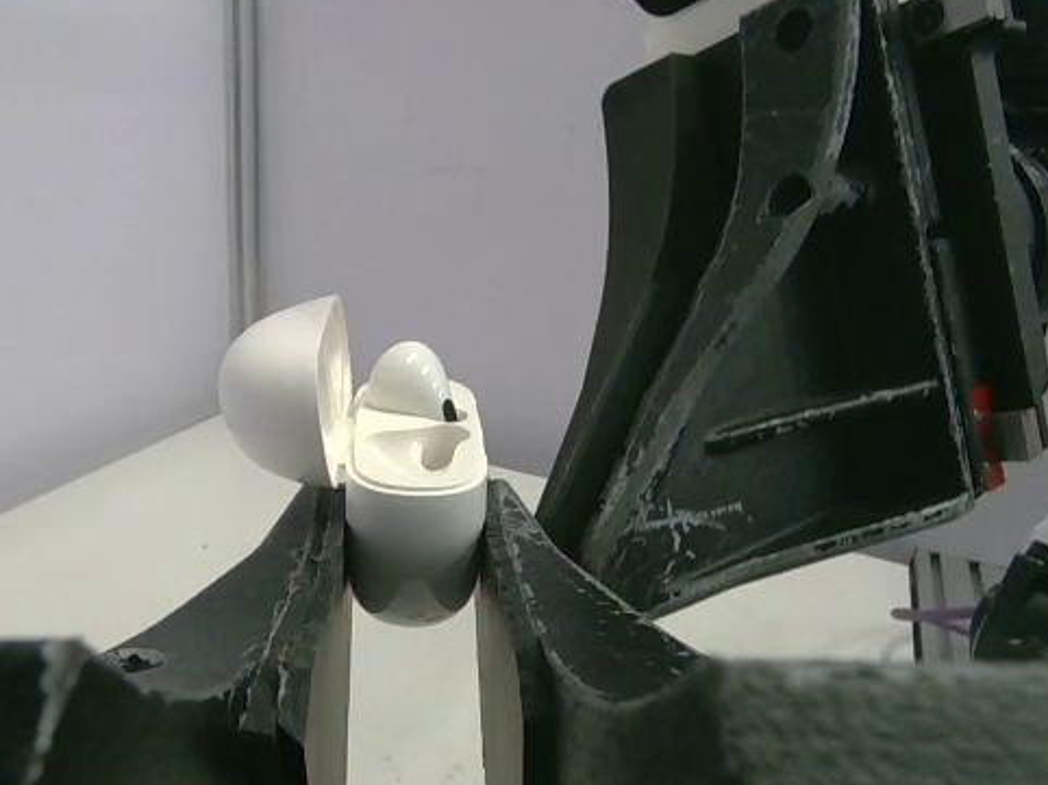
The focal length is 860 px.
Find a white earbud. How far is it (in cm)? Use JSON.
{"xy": [409, 383], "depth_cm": 13.7}
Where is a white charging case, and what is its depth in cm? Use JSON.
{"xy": [409, 470], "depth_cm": 11.9}
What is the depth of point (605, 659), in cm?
7.4
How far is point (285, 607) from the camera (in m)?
0.089
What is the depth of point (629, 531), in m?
0.129
